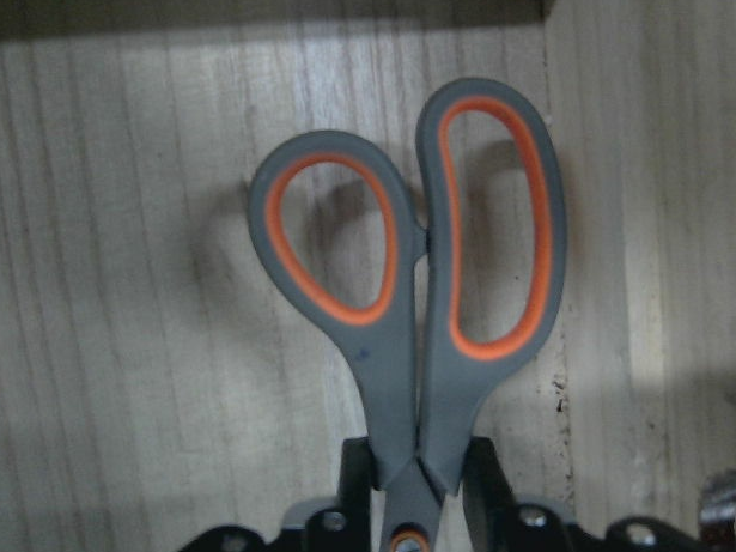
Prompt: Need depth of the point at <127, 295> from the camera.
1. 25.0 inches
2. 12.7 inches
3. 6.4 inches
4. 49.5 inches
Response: 3

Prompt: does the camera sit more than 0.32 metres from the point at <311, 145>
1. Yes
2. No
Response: 2

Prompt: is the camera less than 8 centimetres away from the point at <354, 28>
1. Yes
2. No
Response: 2

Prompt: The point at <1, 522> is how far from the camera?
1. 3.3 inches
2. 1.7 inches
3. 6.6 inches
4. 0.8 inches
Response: 3

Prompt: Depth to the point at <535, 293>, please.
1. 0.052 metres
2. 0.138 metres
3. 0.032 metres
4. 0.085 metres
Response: 2

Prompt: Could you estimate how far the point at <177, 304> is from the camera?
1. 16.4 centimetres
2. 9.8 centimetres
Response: 1

